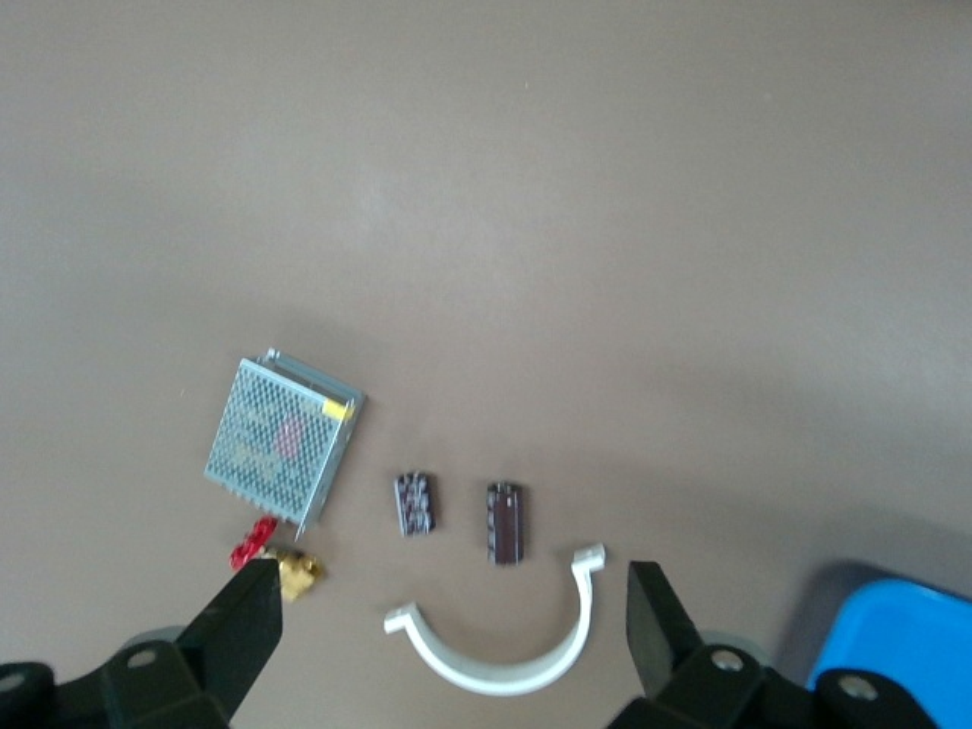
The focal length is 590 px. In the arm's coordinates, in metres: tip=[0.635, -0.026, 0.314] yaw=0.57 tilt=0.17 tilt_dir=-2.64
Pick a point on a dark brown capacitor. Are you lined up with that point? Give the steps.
Dark brown capacitor: at (504, 497)
Spot straight below the gripper: (547, 416)
Offset right in the picture ~ -0.033 m
Offset up in the picture ~ -0.062 m
Picture right, in the arm's axes = (cos(yaw), sin(yaw)) = (cos(0.57), sin(0.57)) = (0.842, 0.540)
Picture up, in the arm's axes = (-sin(yaw), cos(yaw)) = (-0.540, 0.842)
Move = offset right * picture right + offset up * picture up = -0.033 * (0.842, 0.540) + (-0.062) * (-0.540, 0.842) = (0.006, -0.070) m
Goal = tip + move = (0.635, -0.026) + (0.006, -0.070) = (0.641, -0.096) m
Distance to move = sqrt(0.006**2 + (-0.070)**2) = 0.070 m
Lined up (within 0.02 m)? 0.070 >= 0.02, so no
